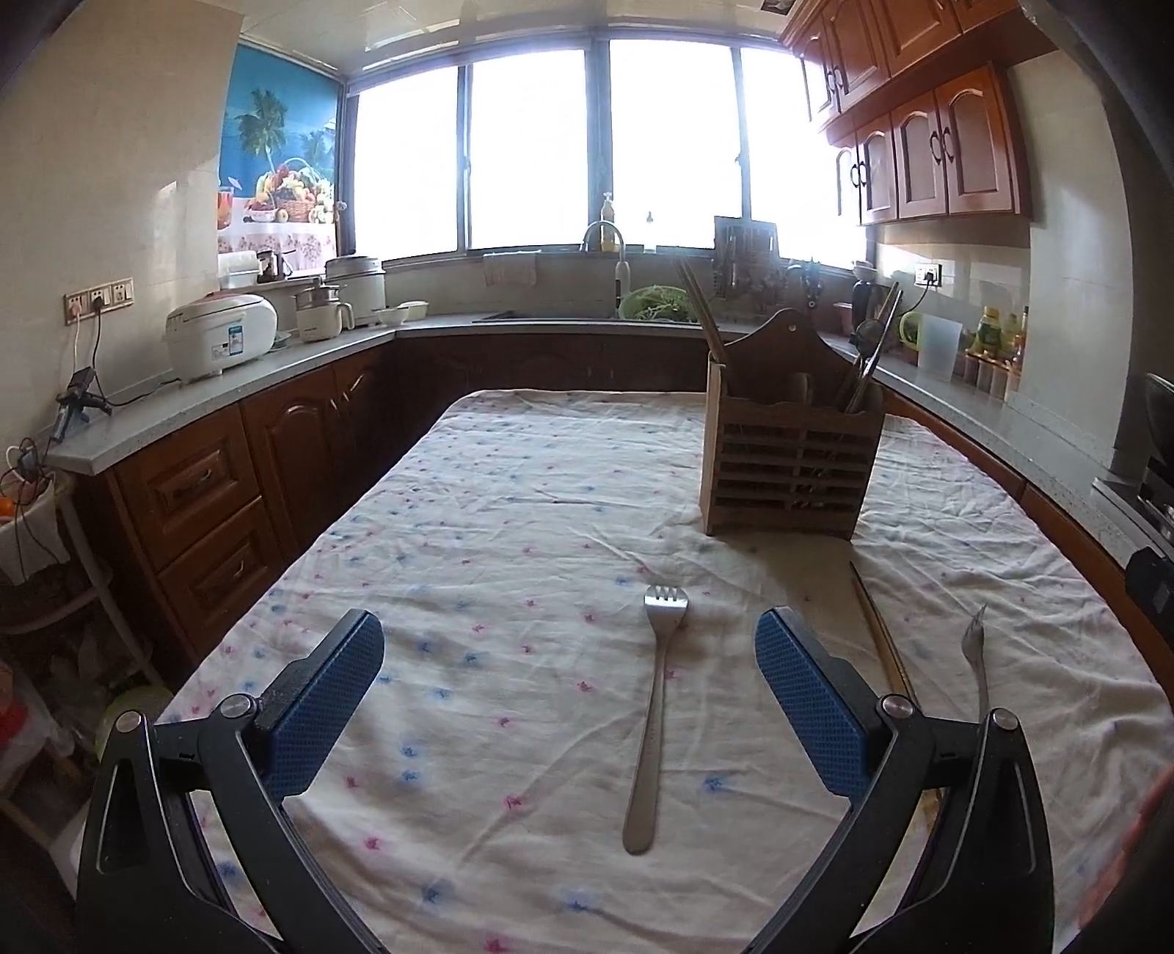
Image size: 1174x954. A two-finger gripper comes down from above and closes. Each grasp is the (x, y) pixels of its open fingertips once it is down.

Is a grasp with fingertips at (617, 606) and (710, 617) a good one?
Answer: Yes

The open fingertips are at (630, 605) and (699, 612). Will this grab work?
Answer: Yes

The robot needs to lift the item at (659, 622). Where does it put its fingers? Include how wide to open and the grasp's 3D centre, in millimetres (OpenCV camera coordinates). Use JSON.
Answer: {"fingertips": [[624, 611], [701, 619]], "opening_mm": 50, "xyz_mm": [62, 85, 274]}

